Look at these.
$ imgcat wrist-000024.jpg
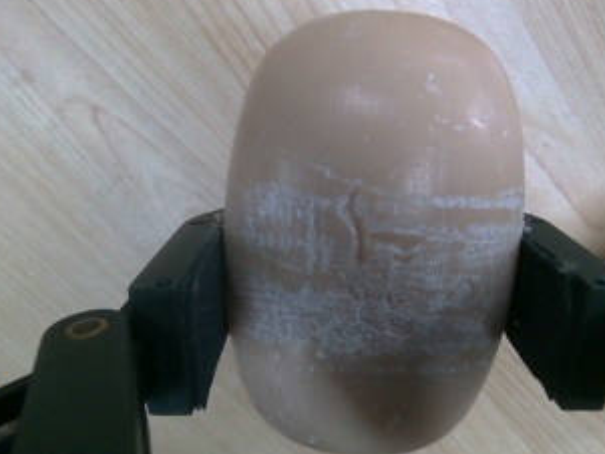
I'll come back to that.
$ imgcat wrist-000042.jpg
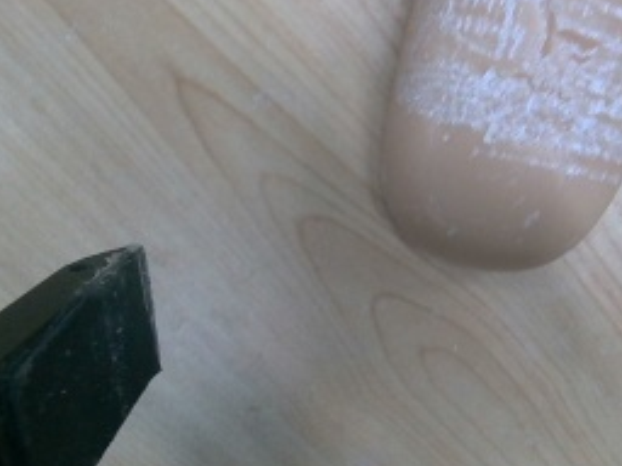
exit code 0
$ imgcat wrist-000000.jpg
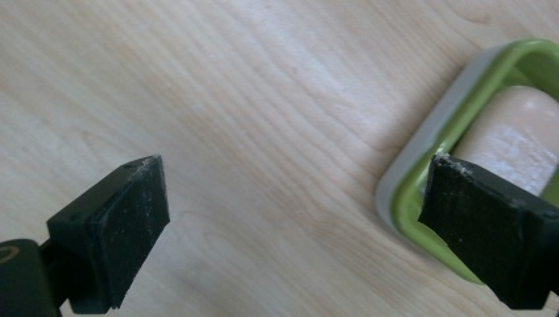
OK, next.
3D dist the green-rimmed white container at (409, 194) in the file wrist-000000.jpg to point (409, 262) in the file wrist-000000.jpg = 7.3 cm
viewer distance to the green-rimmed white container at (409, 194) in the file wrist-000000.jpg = 14.8 cm
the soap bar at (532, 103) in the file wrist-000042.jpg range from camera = 10.1 cm
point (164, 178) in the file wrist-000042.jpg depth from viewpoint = 14.4 cm
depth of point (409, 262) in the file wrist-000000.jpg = 19.5 cm
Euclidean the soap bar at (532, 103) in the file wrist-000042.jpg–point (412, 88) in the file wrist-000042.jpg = 2.5 cm
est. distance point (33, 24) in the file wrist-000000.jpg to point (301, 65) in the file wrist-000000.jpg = 15.6 cm
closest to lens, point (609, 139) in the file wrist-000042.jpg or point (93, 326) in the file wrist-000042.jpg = point (93, 326) in the file wrist-000042.jpg
